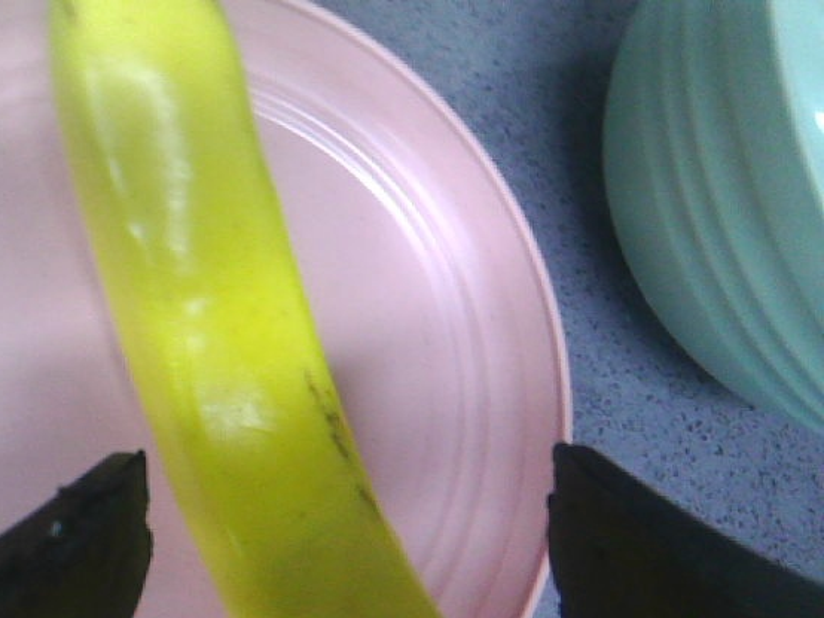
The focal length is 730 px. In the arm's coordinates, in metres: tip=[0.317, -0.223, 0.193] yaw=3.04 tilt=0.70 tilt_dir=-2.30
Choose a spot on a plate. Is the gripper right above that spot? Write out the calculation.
Plate: at (2, 393)
Going straight down, the gripper lands at: (277, 522)
Offset right in the image ≈ -0.048 m
Offset up in the image ≈ 0.024 m
Image right, in the arm's axes = (cos(yaw), sin(yaw)) = (cos(3.04), sin(3.04)) = (-0.995, 0.101)
Image up, in the arm's axes = (-sin(yaw), cos(yaw)) = (-0.101, -0.995)
Move = offset right × image right + offset up × image up = -0.048 × (-0.995, 0.101) + 0.024 × (-0.101, -0.995) = (0.045, -0.029) m
Goal = tip + move = (0.317, -0.223) + (0.045, -0.029) = (0.362, -0.252) m
Length of the move = √(0.045² + (-0.029)²) = 0.054 m
Lined up (within 0.02 m)? 0.054 ≥ 0.02, so no
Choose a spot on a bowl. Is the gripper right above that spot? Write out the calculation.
Bowl: at (713, 133)
Going straight down, the gripper lands at: (277, 522)
Offset right in the image ≈ 0.088 m
Offset up in the image ≈ 0.088 m
Image right, in the arm's axes = (cos(yaw), sin(yaw)) = (cos(3.04), sin(3.04)) = (-0.995, 0.101)
Image up, in the arm's axes = (-sin(yaw), cos(yaw)) = (-0.101, -0.995)
Move = offset right × image right + offset up × image up = 0.088 × (-0.995, 0.101) + 0.088 × (-0.101, -0.995) = (-0.096, -0.079) m
Goal = tip + move = (0.317, -0.223) + (-0.096, -0.079) = (0.221, -0.302) m
Length of the move = √((-0.096)² + (-0.079)²) = 0.124 m
Lined up (within 0.02 m)? 0.124 ≥ 0.02, so no
